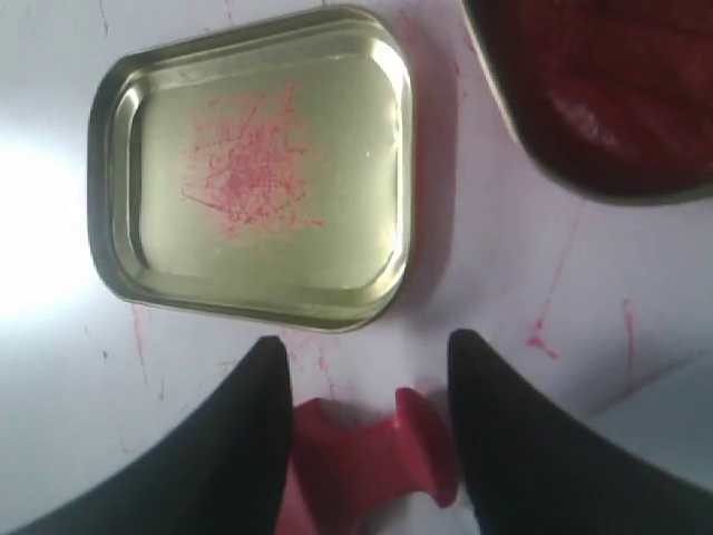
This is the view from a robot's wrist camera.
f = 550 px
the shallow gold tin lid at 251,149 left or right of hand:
Left.
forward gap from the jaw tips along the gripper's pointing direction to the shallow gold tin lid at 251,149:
3.2 inches.
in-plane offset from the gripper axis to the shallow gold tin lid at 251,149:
Left: 1.3 inches / up: 1.5 inches.
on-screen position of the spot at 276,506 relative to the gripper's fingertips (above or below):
Below.
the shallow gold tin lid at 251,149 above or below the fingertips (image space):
Above.
